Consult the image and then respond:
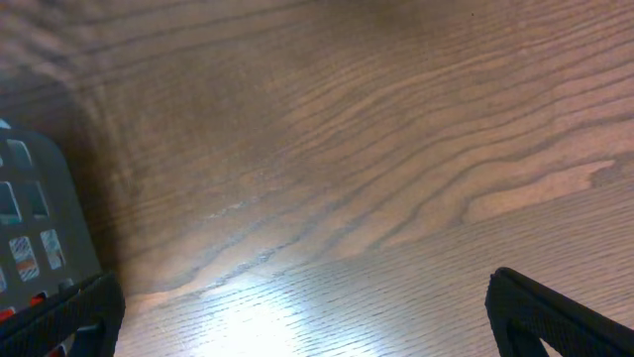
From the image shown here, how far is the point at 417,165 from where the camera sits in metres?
0.254

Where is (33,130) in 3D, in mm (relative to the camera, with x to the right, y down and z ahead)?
(-233, -39, 264)

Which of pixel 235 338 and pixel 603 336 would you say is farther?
pixel 235 338

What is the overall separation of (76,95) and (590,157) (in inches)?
16.30

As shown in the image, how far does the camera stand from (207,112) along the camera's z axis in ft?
0.846

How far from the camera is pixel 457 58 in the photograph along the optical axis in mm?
248

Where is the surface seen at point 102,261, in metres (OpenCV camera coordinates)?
(-0.178, 0.071, 0.269)

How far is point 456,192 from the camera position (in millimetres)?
254

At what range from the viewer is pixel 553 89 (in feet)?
0.807

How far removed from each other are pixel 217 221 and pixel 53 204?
11.4 cm

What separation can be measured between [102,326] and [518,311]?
104mm

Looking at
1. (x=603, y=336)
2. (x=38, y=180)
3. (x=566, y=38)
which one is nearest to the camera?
(x=603, y=336)

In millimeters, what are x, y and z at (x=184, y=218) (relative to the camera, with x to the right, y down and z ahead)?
(-106, 34, 264)

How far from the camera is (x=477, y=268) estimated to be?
0.842 feet

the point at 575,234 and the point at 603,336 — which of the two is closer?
the point at 603,336

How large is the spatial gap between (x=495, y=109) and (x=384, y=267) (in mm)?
151

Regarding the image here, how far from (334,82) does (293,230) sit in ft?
0.400

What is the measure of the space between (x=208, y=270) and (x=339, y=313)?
4.47 inches

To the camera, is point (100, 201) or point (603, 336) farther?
point (100, 201)

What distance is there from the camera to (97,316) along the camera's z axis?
0.081m

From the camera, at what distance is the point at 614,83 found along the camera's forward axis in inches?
9.61

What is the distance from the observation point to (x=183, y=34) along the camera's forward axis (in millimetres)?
255

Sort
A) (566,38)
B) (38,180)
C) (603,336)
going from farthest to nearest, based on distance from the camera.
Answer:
1. (566,38)
2. (38,180)
3. (603,336)
